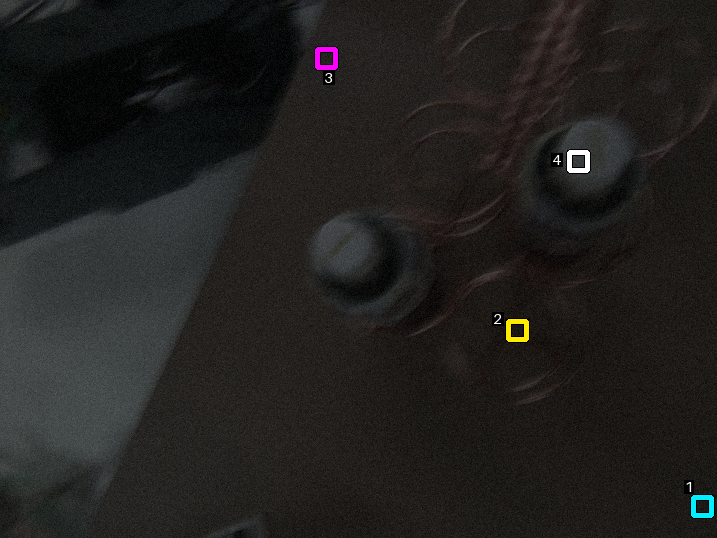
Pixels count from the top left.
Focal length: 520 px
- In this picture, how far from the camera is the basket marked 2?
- 0.47 metres
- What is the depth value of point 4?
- 0.28 metres
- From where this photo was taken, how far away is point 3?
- 0.55 metres
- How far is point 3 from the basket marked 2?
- 0.34 metres
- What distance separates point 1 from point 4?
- 0.34 metres
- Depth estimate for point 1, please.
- 0.43 metres
